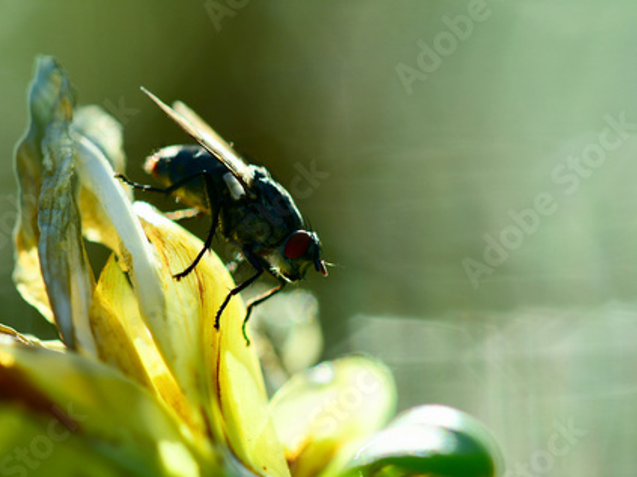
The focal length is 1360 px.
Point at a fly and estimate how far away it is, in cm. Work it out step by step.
Location: (235, 205)
Edges: (142, 88), (298, 277)
Size in the image = √((298 − 142)² + (277 − 88)²) = 245 px
Actual size ≈ 1.2 cm
Distance from the camera = focal length × actual size / size in the image = 1360 × 1.2 / 245 = 6.7 cm
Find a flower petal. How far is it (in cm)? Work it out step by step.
Location: (51, 214)
Edges: (39, 57), (70, 346)
Size in the image = √((70 − 39)² + (346 − 57)²) = 291 px
Actual size ≈ 1.1 cm
Distance from the camera = focal length × actual size / size in the image = 1360 × 1.1 / 291 = 5.1 cm
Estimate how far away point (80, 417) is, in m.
0.044
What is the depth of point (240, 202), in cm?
6.5
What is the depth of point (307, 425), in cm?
5.6
